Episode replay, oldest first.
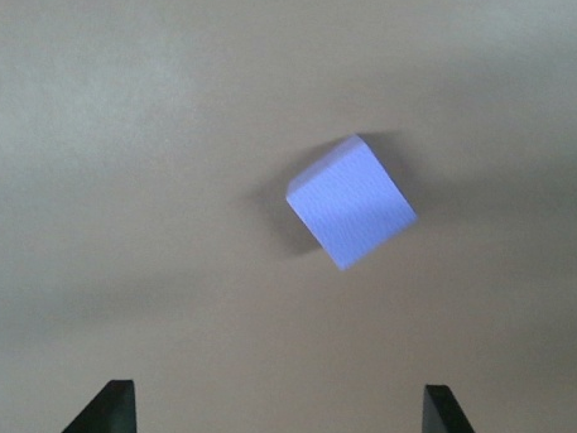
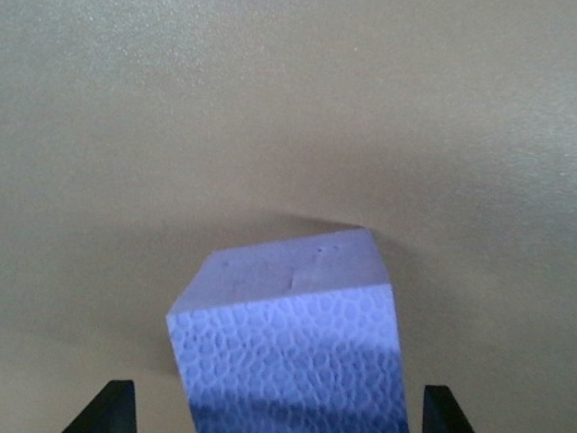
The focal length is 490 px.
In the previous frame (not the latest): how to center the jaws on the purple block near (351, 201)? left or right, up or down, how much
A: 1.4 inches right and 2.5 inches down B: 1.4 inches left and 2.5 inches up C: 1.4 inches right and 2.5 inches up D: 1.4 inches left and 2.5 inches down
C
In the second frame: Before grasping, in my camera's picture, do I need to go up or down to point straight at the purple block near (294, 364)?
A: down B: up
B
